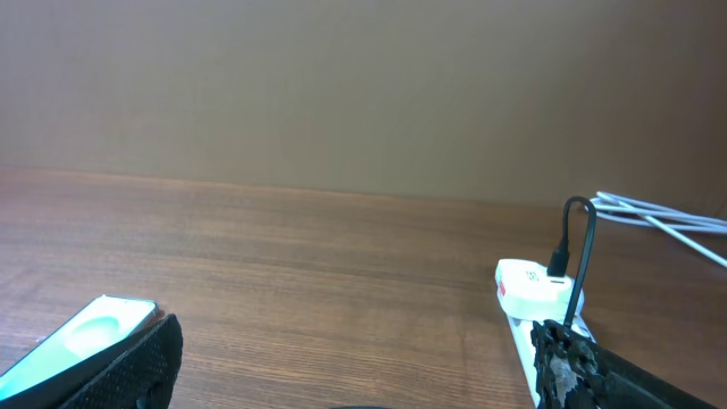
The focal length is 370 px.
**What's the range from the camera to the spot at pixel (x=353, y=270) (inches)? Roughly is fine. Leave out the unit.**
17

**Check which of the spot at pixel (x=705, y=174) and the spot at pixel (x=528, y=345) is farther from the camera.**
spot at pixel (x=705, y=174)

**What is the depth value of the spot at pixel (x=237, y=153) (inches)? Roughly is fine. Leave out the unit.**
25

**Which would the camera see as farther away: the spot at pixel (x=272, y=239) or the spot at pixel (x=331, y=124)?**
spot at pixel (x=331, y=124)

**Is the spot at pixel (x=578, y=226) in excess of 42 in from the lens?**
no

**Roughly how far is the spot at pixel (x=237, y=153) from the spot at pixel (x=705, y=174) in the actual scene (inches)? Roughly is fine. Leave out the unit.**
30

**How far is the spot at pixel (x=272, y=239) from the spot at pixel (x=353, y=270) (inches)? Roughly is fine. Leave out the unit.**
5

